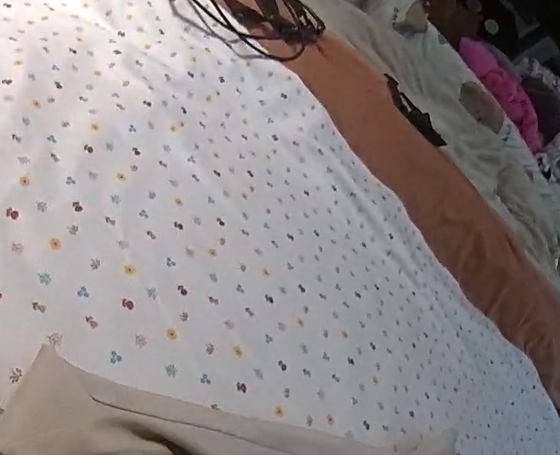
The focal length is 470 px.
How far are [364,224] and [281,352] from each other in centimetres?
25.1

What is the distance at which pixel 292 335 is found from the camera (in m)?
0.324

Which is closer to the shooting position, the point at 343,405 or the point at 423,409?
the point at 343,405

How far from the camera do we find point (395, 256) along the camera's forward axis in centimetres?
53.0

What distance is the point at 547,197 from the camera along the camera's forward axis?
1505 mm

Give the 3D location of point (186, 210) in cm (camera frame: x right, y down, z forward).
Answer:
(-6.7, -1.4, 34.1)

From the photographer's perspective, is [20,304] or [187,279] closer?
[20,304]

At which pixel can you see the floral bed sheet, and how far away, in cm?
(3, 173), 24.2 cm

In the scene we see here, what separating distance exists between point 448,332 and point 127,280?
0.407 meters

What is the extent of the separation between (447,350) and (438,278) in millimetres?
111

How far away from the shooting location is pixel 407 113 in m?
0.679

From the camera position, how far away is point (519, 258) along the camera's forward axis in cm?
69.6

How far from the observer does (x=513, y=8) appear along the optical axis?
1.745 m

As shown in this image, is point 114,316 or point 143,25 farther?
point 143,25

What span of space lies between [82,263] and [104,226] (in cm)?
3.6

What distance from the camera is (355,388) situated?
1.109ft

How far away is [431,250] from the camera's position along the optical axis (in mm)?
619

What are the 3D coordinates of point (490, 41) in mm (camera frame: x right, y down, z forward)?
(863, -842, 1759)

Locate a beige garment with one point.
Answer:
(133, 433)
